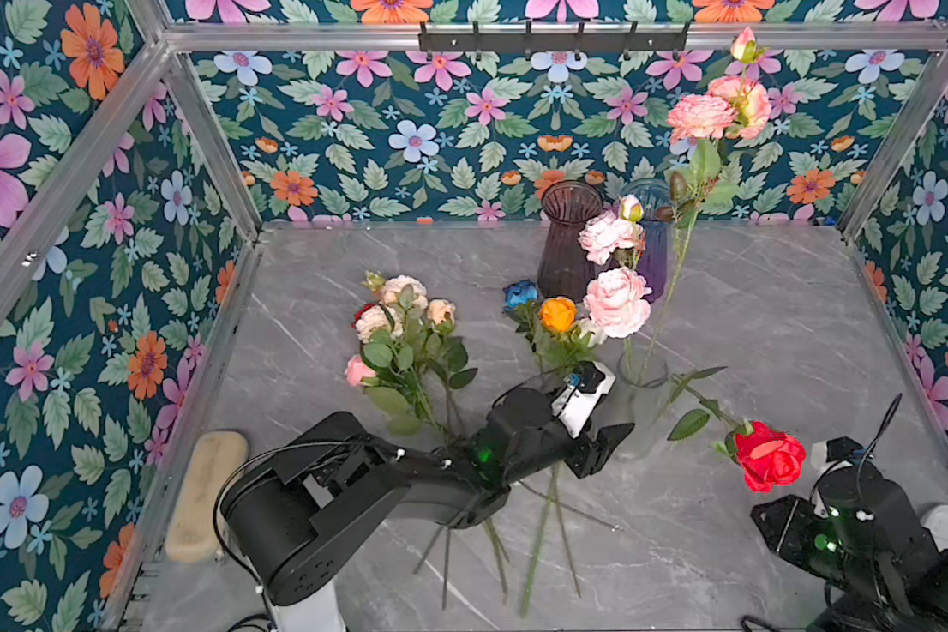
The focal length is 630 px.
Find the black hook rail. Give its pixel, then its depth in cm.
(477, 41), 93.6 cm
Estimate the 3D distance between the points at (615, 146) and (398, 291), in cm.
46.3
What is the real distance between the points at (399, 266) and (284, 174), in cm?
27.8
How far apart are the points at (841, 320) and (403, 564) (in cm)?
81.6
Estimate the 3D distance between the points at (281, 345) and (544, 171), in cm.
55.4
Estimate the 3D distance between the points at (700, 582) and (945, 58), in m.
0.85
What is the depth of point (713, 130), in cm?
67.5
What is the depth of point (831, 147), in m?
1.13
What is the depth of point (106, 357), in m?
0.86
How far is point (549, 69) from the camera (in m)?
1.01
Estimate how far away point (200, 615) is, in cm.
79.8
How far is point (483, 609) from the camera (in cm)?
80.2
